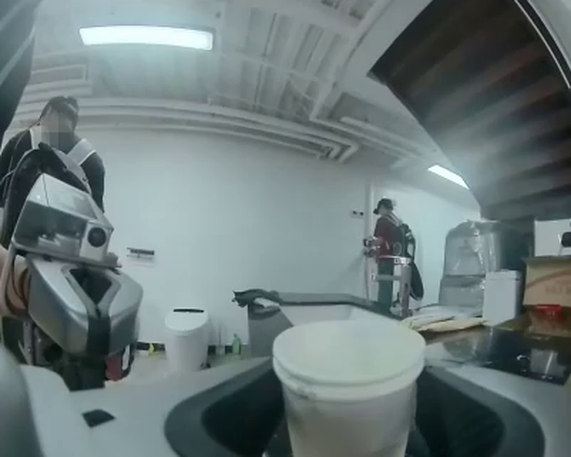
Input: Identify whichever of the spot at pixel 501,174 and the spot at pixel 462,170 lies farther from the camera.
Output: spot at pixel 462,170
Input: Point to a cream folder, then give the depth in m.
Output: not in view
Input: Point to a white bin.
Output: 188,338
Input: Which one is closer to the lens, the spot at pixel 187,138 or the spot at pixel 399,177, in this image?
Output: spot at pixel 187,138
